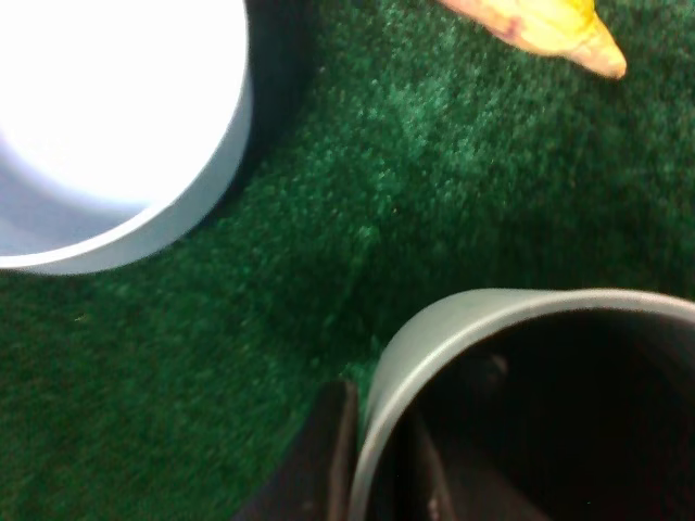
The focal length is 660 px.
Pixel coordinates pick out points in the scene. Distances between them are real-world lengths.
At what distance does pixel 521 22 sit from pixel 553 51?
0.01 meters

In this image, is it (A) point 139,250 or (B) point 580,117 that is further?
(B) point 580,117

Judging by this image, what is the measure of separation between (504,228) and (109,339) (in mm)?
127

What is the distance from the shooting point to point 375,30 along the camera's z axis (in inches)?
8.56

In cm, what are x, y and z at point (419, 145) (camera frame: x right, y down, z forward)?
(2.6, -3.2, 21.3)

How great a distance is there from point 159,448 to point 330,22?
144mm

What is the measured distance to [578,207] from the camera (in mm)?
213

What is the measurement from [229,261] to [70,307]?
4.9 cm

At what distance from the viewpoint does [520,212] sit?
0.21 m

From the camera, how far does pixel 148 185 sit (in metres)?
0.20

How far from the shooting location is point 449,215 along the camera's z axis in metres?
0.21

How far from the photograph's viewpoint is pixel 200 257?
204mm

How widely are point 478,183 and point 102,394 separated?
0.435ft

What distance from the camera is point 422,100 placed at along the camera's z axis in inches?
8.46

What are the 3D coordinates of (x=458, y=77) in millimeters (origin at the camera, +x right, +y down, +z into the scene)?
(39, -55, 217)

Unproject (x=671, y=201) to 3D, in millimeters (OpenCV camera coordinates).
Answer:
(108, -14, 215)

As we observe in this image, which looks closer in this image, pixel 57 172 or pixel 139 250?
pixel 139 250

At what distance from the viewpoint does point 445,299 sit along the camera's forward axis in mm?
202

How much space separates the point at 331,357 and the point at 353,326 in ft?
0.04

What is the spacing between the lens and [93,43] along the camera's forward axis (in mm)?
211
